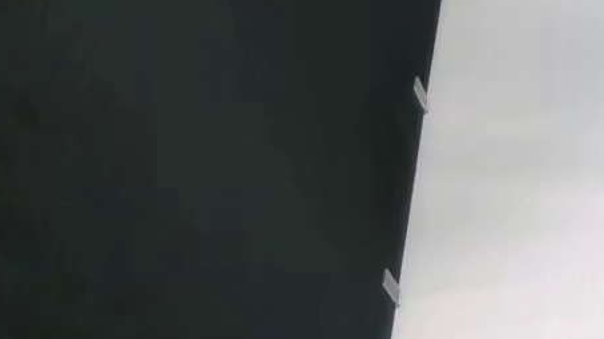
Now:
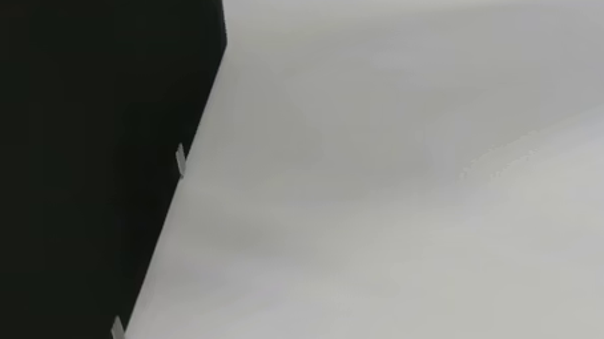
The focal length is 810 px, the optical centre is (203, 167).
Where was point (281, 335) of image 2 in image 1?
[578, 260]
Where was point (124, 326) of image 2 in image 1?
[396, 278]
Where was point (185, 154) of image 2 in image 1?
[425, 88]
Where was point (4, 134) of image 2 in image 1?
[225, 108]
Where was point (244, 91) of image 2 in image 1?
[476, 3]
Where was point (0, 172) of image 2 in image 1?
[230, 146]
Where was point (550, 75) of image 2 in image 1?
out of view
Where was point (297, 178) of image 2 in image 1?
[560, 83]
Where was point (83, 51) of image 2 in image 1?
[287, 5]
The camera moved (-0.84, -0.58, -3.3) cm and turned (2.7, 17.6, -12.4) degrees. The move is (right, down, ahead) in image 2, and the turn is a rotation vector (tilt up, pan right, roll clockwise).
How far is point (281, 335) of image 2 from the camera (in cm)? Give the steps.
Match in image 1: (578, 260)
Lens distortion: small
With the camera's turn undone = (578, 260) rotated by (-2.7, -17.6, 12.4) degrees = (280, 337)
Shift in y = 337 - 335 = 2 px, too small to triangulate
Depth ≈ 82.7 cm
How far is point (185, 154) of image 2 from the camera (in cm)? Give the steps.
Match in image 1: (425, 88)
Lens distortion: small
With the camera's turn undone = (425, 88) rotated by (-2.7, -17.6, 12.4) degrees = (180, 150)
Shift in x = 180 - 185 = -5 px, too small to triangulate
Depth ≈ 102.1 cm
